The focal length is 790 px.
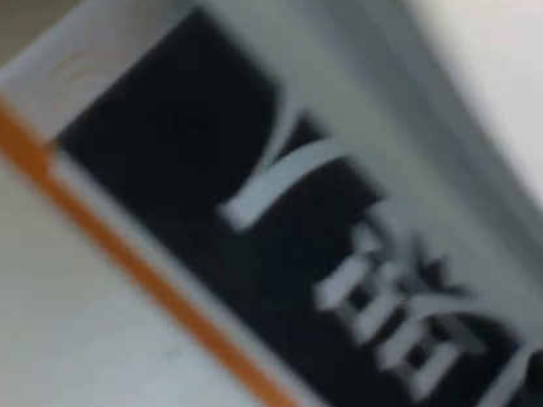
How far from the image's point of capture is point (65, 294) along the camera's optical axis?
0.171 metres

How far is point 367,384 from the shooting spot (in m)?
0.149

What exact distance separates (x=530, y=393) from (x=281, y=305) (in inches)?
1.97

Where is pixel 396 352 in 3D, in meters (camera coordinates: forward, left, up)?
(0.152, -0.024, -0.029)

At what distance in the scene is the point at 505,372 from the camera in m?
0.157

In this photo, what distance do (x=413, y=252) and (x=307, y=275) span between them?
0.022 metres

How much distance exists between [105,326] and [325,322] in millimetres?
53

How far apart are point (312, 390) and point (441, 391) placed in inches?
1.03

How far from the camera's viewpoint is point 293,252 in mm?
148

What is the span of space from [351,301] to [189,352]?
0.046 m

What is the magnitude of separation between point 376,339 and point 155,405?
0.054 m

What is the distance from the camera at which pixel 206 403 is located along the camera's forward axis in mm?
178

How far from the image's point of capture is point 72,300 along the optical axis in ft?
0.562

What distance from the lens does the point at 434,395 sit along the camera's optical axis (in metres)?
0.152

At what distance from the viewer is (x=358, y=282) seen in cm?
15.1

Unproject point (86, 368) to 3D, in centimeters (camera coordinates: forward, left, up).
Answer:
(17.0, 4.0, -3.6)

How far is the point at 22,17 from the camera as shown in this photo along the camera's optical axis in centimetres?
17.4

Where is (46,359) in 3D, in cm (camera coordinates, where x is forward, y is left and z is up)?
(16.8, 4.8, -3.3)
